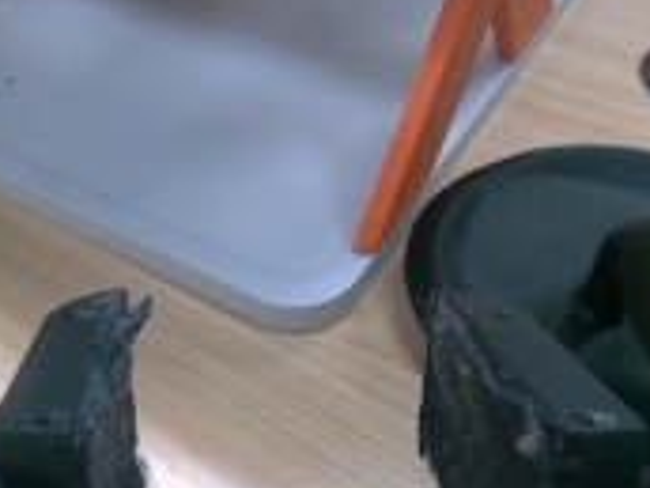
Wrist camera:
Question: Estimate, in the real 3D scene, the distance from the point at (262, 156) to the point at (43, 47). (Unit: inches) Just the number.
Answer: 4.5

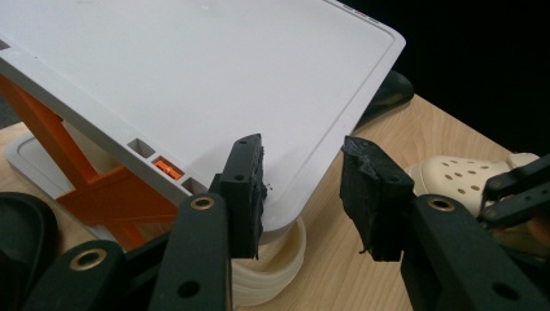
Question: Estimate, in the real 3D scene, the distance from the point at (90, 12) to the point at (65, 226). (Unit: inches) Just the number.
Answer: 7.1

